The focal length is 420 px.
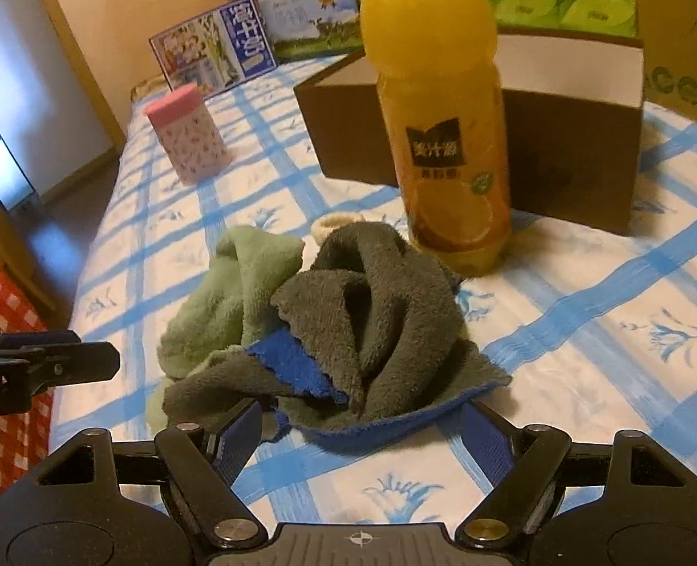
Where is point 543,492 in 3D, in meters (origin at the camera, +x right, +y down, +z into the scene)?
(0.035, 0.037, 0.064)

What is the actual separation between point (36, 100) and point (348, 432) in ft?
10.665

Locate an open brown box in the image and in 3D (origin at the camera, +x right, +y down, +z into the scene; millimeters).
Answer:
(573,156), at (177, -103, 295)

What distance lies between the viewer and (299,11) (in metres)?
0.910

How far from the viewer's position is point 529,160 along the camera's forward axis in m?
0.326

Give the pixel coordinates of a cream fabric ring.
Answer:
(339, 224)

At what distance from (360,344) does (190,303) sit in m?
0.128

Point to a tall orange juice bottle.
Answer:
[442, 110]

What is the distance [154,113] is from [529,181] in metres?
0.496

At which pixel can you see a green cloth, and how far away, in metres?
(231,298), 0.292 metres

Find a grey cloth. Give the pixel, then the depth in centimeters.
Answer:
[379, 310], 24.9 centimeters

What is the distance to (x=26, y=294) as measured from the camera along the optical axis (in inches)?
50.68

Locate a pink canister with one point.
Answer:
(191, 133)

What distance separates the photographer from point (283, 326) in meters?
0.291

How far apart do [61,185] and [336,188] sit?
10.271ft

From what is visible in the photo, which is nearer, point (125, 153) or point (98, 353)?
point (98, 353)

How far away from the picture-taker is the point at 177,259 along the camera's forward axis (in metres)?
0.465

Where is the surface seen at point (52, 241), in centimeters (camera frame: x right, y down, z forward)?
(-180.2, -27.4, 213.4)

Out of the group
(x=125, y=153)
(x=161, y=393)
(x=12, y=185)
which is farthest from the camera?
(x=12, y=185)

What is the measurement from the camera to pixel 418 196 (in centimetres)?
30.2

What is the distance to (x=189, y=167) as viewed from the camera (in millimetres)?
586

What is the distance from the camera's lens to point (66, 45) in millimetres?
1350

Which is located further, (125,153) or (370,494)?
(125,153)
